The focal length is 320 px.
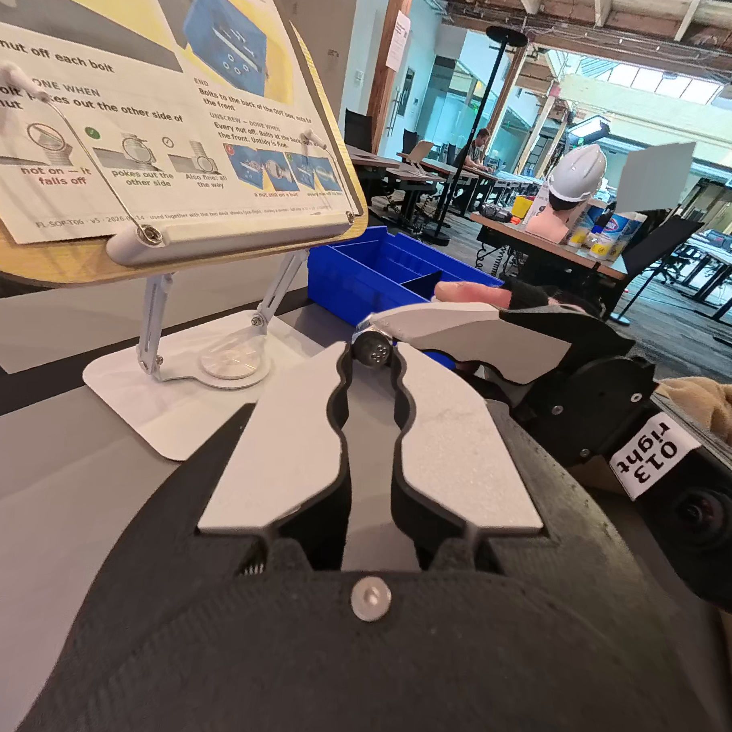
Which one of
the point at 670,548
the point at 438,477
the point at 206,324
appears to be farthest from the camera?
the point at 206,324

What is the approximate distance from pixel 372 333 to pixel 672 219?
2567mm

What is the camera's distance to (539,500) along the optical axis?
0.066m

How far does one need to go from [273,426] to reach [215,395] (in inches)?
10.97

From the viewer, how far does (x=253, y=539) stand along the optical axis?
0.200 feet

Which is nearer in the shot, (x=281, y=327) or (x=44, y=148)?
(x=44, y=148)

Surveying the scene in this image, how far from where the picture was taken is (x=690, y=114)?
4895mm

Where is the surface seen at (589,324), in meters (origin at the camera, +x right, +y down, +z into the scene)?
(0.101, -0.019, 0.145)

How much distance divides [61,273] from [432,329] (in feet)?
0.619

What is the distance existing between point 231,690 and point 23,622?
9.53 inches

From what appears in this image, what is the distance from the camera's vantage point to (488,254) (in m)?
3.918

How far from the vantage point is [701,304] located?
4795 mm

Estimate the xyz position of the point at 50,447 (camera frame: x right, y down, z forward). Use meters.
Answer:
(-0.246, 0.063, 0.258)

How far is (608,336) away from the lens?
14.9cm

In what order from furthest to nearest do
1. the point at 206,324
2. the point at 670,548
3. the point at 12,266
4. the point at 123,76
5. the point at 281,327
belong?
1. the point at 281,327
2. the point at 206,324
3. the point at 123,76
4. the point at 12,266
5. the point at 670,548

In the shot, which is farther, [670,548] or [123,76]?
[123,76]

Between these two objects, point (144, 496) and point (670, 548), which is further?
point (144, 496)

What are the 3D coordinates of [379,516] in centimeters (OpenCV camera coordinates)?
(1.2, 12.9, 27.5)

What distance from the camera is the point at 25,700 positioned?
6.26 inches

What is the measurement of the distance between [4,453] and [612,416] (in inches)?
16.07

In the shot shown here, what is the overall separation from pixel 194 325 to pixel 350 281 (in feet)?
0.694

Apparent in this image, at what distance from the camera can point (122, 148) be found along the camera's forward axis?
200mm

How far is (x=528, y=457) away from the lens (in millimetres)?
75
